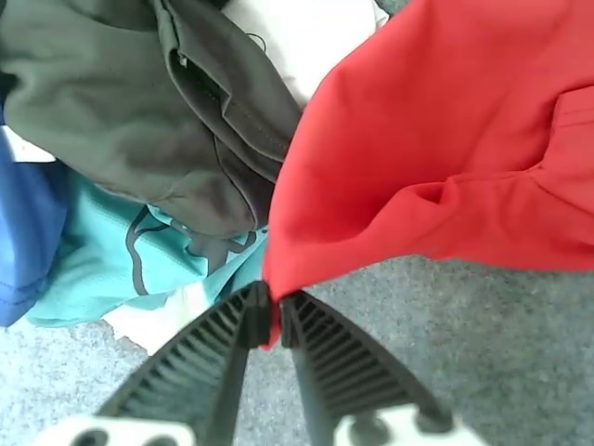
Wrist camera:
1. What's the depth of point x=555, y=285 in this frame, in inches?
9.0 in
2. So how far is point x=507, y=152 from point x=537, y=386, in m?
0.136 m
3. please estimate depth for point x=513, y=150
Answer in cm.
19.1 cm
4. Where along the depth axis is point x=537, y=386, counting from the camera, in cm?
23.4 cm
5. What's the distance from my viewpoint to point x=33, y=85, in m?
0.153 m
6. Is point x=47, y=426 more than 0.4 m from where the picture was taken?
Nope
